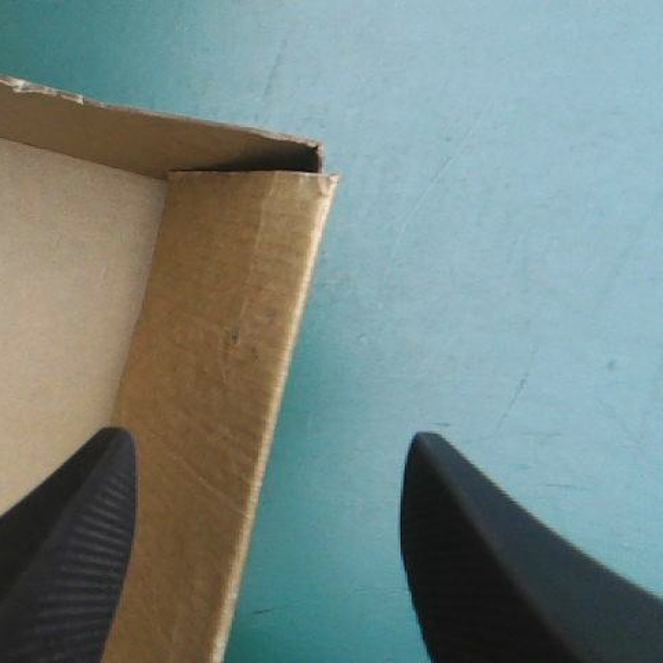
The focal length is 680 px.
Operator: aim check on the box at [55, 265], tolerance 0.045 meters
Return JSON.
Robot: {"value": false}
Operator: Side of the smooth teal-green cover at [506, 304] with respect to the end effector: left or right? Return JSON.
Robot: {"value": "right"}
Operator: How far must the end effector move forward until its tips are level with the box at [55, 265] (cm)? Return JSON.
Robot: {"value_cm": 16.6}
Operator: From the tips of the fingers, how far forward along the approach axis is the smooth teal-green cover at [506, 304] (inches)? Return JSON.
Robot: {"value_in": 6.5}
